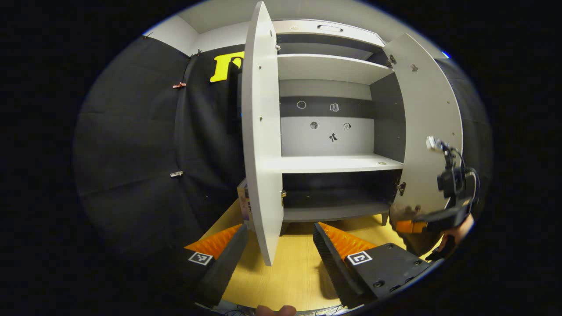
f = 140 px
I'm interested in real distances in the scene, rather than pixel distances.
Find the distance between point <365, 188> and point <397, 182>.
approx. 8.7 inches
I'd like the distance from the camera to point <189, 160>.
approx. 31.2 inches
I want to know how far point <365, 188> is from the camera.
approx. 24.2 inches
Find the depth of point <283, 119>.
approx. 25.5 inches
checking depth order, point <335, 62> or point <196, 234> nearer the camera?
point <335, 62>
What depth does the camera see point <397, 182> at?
approx. 15.9 inches
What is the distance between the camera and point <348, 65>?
approx. 15.2 inches
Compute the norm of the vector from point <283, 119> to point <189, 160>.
approx. 26.6 inches
